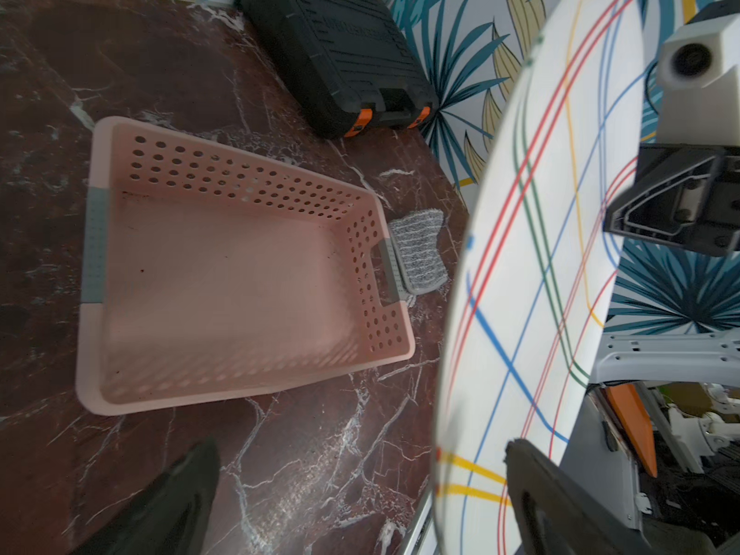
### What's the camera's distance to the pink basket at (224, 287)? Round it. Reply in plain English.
The depth is 33 centimetres.

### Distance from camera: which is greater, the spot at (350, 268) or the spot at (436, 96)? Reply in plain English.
The spot at (436, 96), it's more distant.

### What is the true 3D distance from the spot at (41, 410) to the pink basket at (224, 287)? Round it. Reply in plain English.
16 centimetres or so.

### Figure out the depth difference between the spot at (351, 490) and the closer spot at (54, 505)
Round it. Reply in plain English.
It's 14 centimetres deeper.

